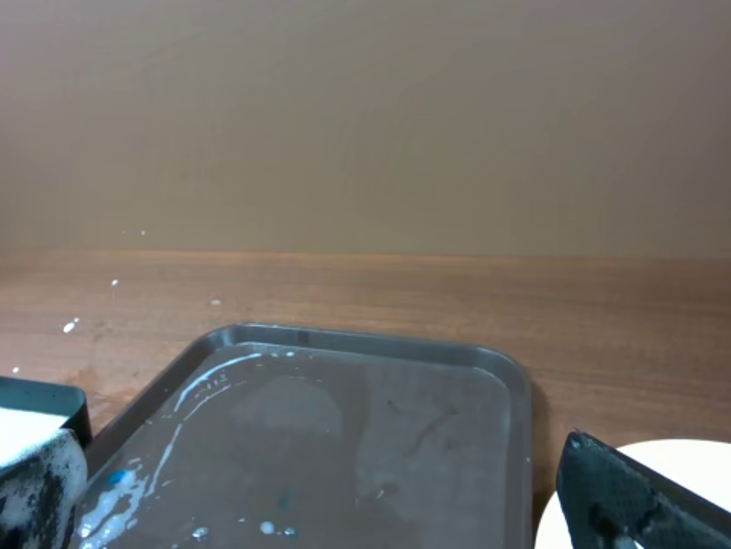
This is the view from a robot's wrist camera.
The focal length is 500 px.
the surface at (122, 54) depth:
23.7 inches
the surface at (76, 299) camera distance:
23.7 inches
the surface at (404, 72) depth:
21.3 inches
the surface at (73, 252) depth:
30.0 inches
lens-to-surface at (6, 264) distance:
29.1 inches
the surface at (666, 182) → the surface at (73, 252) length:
32.1 inches
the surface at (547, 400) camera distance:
14.8 inches
